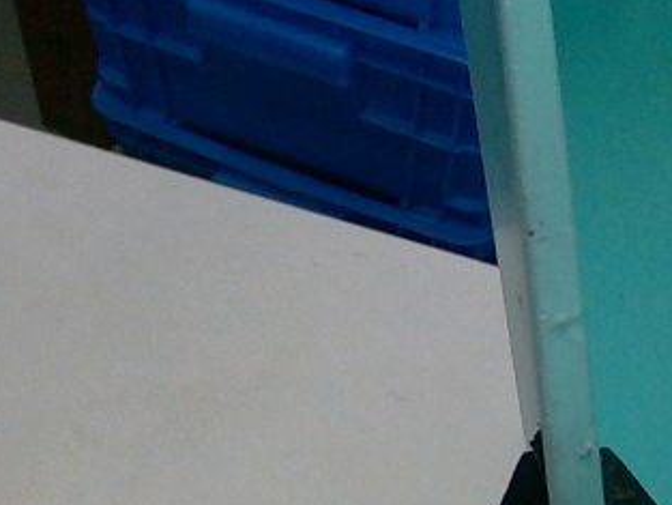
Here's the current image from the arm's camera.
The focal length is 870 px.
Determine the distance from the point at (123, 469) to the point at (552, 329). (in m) I get 0.358 m.
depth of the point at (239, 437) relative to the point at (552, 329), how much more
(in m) Around 0.337 m deeper.
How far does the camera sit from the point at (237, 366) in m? Somewhere near 0.428 m.
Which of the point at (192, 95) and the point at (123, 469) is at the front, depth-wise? The point at (123, 469).
